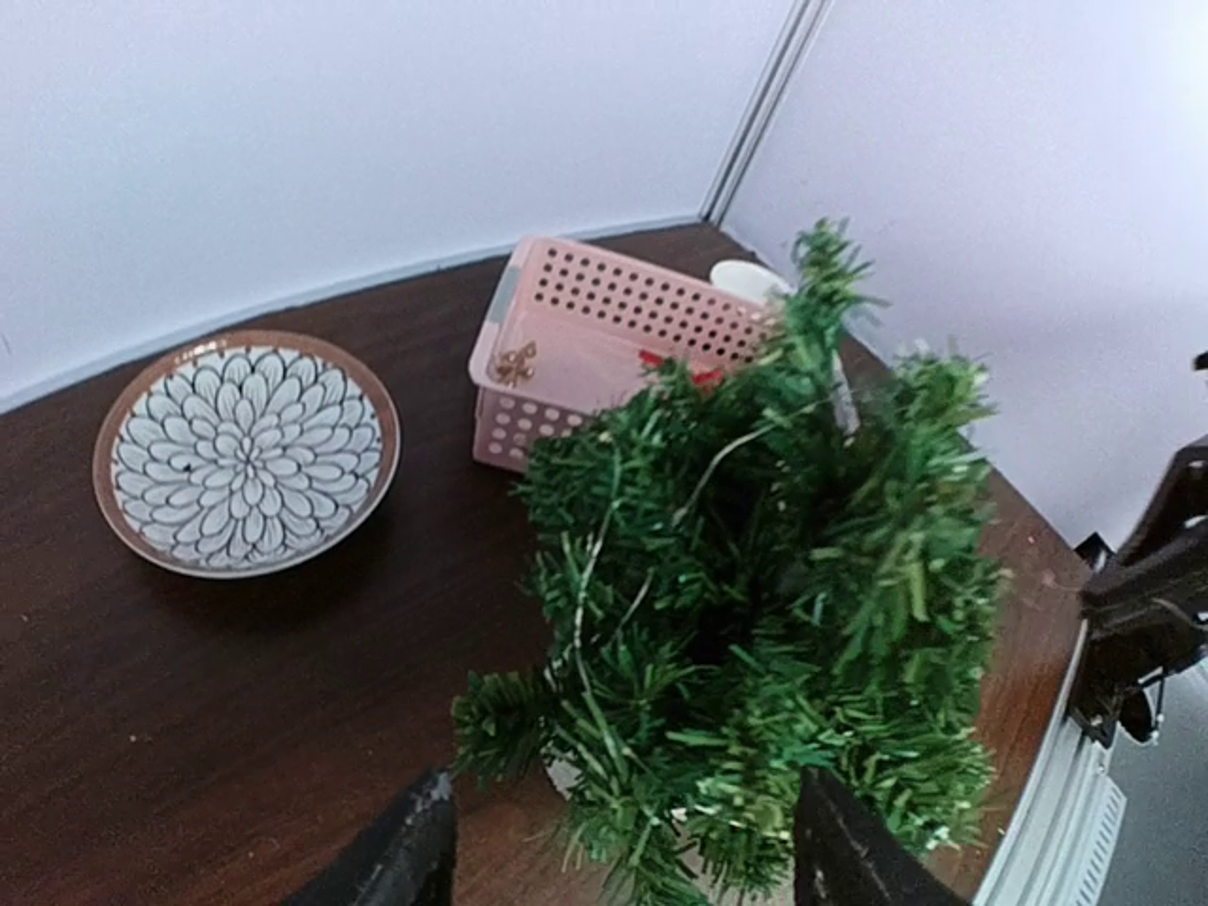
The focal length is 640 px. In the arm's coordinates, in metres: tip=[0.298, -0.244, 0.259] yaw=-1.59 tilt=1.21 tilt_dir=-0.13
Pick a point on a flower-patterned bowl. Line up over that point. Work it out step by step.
Flower-patterned bowl: pixel (250, 448)
Going straight down, the gripper lands at: (483, 904)
Error right in the picture ≈ -0.198 m
Error up in the picture ≈ 0.246 m
Picture right, in the arm's axes = (cos(yaw), sin(yaw)) = (cos(-1.59), sin(-1.59)) = (-0.019, -1.000)
Picture up, in the arm's axes = (-sin(yaw), cos(yaw)) = (1.000, -0.019)
Move = error right · picture right + error up · picture up = -0.198 · (-0.019, -1.000) + 0.246 · (1.000, -0.019) = (0.250, 0.193) m
New position = tip + move = (0.298, -0.244) + (0.250, 0.193) = (0.548, -0.051) m
Distance to move = √(0.250² + 0.193²) = 0.316 m
Lined up to begin with (within 0.02 m)? 0.316 ≥ 0.02, so no
